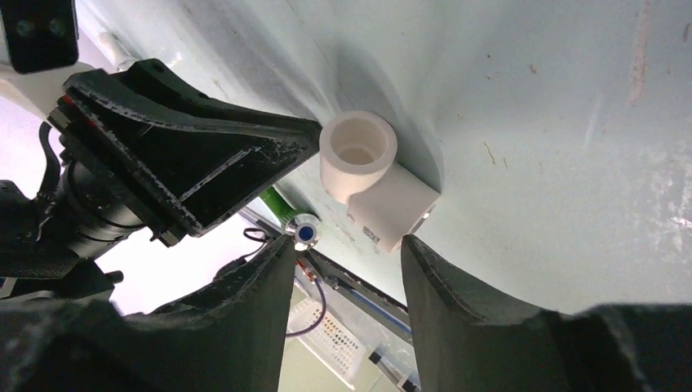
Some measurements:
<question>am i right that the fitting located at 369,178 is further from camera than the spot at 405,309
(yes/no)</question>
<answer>No</answer>
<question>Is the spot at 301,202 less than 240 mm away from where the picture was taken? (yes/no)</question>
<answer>No</answer>
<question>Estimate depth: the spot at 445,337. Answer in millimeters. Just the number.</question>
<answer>72</answer>
